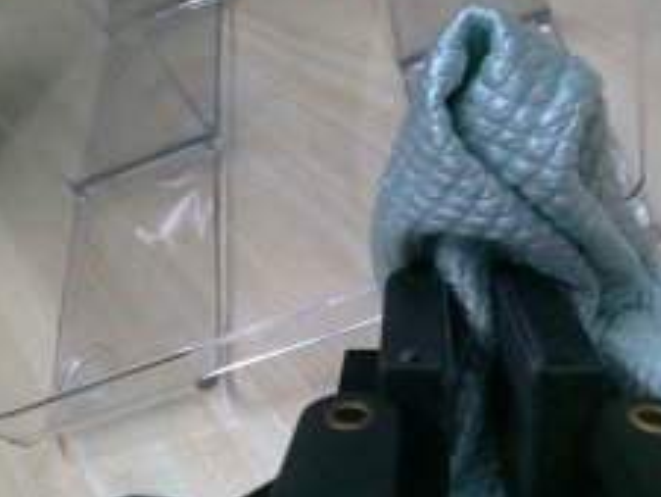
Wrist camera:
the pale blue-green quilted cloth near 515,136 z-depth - 3.3 in
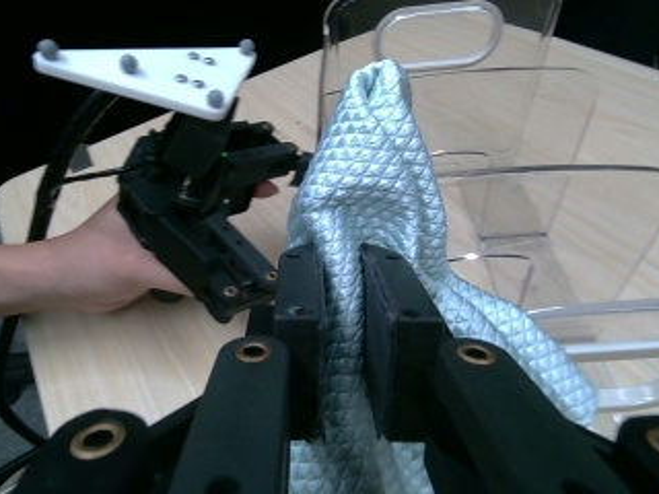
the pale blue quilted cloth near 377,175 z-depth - 3.7 in
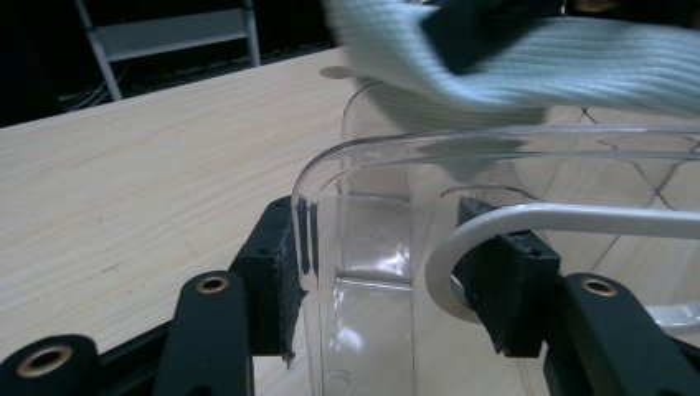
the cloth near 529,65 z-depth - 4.6 in
